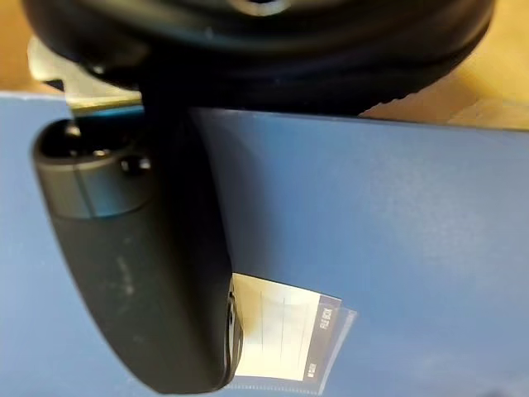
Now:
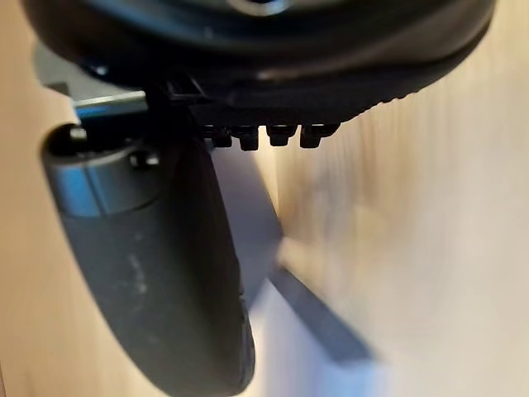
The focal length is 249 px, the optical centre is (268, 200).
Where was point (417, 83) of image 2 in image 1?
on the gripper
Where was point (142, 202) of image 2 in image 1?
on the gripper
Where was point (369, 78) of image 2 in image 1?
on the gripper
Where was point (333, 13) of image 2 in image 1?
on the gripper
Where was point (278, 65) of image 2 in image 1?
on the gripper
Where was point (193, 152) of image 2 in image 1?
on the gripper
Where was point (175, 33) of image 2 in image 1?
on the gripper
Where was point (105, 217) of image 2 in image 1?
on the gripper
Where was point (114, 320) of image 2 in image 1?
on the gripper
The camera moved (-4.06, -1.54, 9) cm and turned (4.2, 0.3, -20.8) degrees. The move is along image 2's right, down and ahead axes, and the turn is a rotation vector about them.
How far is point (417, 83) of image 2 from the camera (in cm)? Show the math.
In image 1: it moves with the camera, so can't triangulate
Depth ≈ 5.4 cm
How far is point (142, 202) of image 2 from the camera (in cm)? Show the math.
In image 1: it moves with the camera, so can't triangulate
Depth ≈ 5.1 cm
